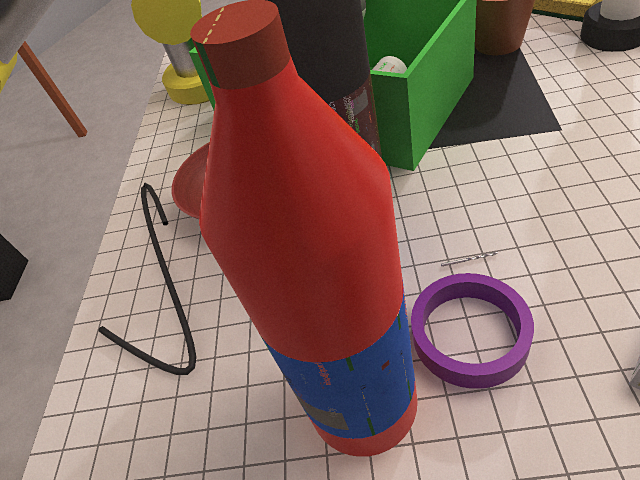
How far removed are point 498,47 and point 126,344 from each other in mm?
607

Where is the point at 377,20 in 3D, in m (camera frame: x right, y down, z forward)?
(0.079, -0.302, 0.649)

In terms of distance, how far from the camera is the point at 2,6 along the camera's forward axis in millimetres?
613

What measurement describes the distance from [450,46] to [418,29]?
11.0 centimetres

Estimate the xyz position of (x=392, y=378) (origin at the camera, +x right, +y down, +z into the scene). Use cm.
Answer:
(4.3, 8.3, 28.1)

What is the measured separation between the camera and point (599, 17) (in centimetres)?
61.6

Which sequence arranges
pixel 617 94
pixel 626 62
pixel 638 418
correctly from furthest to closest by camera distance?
pixel 626 62 > pixel 617 94 > pixel 638 418

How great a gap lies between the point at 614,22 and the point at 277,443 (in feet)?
2.104

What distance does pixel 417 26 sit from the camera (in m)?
0.625

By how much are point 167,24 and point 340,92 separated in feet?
1.309

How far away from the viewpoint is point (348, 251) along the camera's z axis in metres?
0.185

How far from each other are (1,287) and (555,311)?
1640 millimetres

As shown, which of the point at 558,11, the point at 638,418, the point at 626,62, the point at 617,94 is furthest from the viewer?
the point at 558,11

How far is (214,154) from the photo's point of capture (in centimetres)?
18.0

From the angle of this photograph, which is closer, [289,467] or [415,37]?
[289,467]

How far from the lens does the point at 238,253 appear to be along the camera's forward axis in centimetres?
18.7

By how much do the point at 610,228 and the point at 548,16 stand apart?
1.402 ft

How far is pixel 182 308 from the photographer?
479 mm

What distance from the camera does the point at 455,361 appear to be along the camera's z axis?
1.191 ft

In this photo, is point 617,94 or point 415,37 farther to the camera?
point 415,37

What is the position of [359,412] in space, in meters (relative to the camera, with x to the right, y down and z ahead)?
(0.024, 0.107, 0.291)

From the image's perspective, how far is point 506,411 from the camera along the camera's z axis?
0.355 m

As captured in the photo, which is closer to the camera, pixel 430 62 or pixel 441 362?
pixel 441 362
